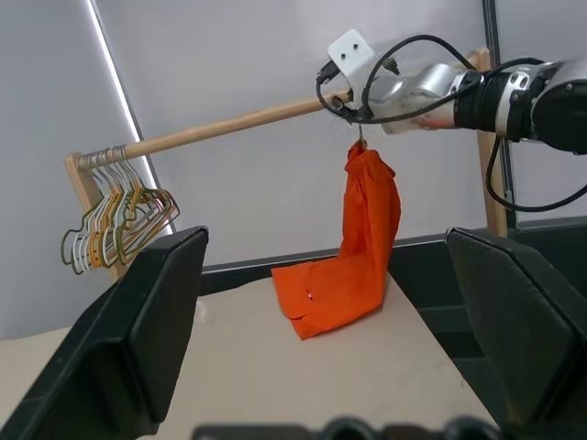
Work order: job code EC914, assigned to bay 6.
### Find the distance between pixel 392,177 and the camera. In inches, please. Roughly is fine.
23 in

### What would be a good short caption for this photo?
Robot arm with orange cloth by a hanger rack

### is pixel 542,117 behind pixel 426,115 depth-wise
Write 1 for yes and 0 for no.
0

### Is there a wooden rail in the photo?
Yes, a wooden rail runs across the upper part of the scene.

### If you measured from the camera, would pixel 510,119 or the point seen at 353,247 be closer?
pixel 510,119

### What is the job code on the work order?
EC914

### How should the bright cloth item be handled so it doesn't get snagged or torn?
Hold it gently by a fold of fabric and lift it slowly, keeping it clear of the cables and rail.

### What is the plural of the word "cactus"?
Cacti or cactuses

